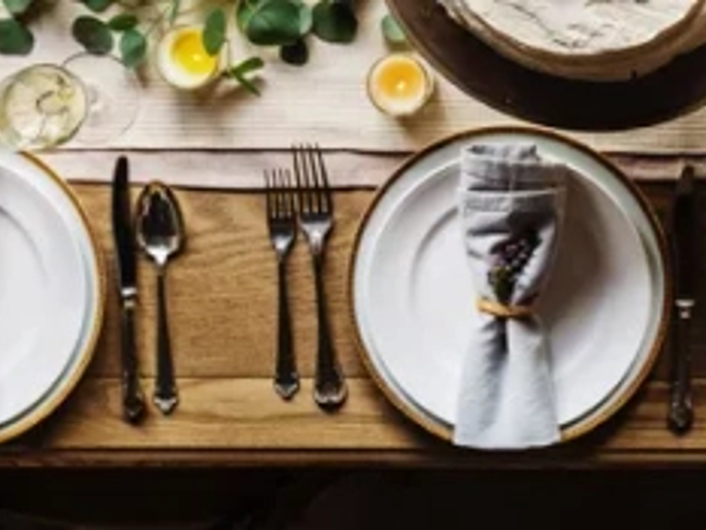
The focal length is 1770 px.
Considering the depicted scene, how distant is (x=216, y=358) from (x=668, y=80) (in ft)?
1.61

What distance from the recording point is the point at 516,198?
1.33 m

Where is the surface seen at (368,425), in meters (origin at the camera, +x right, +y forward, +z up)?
(0.01, 1.46, -0.13)

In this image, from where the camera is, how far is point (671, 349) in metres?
1.42

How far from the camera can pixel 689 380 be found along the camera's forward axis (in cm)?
141

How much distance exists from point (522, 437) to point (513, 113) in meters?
0.29

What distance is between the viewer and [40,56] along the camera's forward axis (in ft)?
4.97

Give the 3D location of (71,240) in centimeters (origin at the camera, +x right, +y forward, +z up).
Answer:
(-23, 149, 2)

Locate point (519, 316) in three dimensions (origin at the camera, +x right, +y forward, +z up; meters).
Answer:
(0.13, 1.38, -0.04)

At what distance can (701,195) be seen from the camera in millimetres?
1409

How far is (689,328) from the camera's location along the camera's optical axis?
140cm

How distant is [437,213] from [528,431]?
7.5 inches

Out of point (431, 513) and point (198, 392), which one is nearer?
point (198, 392)

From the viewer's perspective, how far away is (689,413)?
141 centimetres

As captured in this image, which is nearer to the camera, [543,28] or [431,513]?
[543,28]

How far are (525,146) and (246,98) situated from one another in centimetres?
26

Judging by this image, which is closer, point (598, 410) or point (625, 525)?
point (598, 410)

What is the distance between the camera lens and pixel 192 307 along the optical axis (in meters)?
1.48

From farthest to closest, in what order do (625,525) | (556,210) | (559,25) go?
(625,525), (556,210), (559,25)

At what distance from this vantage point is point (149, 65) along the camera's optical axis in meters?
1.50

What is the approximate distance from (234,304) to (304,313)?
6cm

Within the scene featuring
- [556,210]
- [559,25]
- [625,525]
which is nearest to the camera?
[559,25]

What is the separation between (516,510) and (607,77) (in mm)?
996
